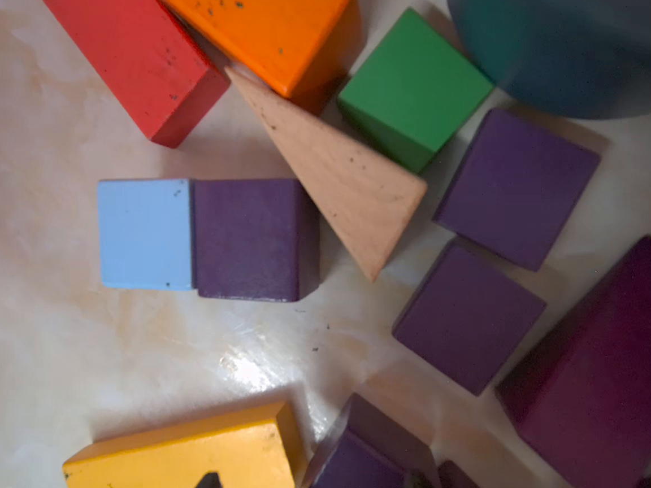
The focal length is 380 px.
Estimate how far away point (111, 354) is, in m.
0.15
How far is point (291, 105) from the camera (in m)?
0.10
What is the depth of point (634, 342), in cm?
9.8
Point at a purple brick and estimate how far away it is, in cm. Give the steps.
Pixel: (522, 176)
Edges: (462, 160), (569, 215)
Size in the image = √((569 − 462)² + (215 − 160)²) = 120 px
True size ≈ 3.0 cm
Distance from the camera = focal length × true size ÷ size in the image = 380 × 3.0 ÷ 120 = 9.5 cm
